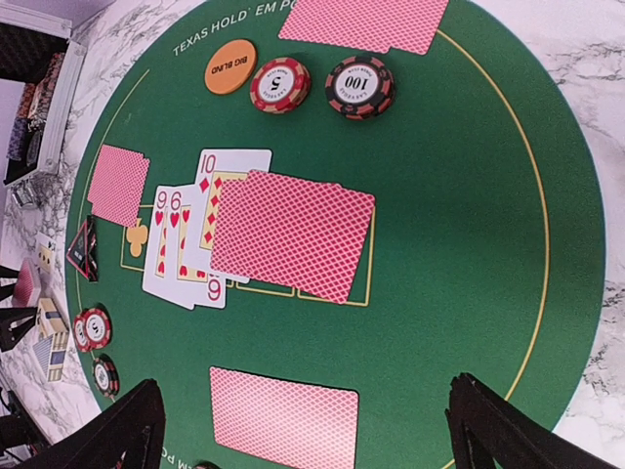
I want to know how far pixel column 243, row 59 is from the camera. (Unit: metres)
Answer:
0.231 m
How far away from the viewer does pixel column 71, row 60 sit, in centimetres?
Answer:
36.7 cm
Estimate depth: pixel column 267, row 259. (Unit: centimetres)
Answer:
20.8 cm
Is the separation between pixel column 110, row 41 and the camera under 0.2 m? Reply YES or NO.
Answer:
NO
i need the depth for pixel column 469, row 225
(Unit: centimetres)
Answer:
16.0 cm
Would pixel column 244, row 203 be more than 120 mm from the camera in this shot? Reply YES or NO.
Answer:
YES
